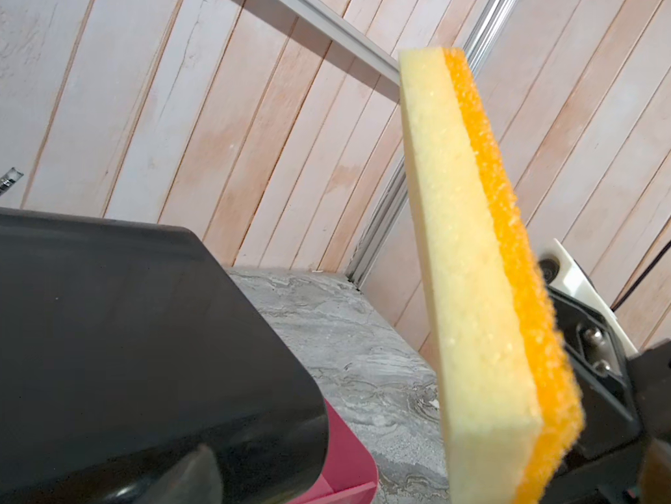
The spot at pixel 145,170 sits 59.5 centimeters from the camera.
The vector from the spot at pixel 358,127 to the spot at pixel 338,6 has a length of 18.9 centimeters.
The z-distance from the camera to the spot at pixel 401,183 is 84.9 centimeters.
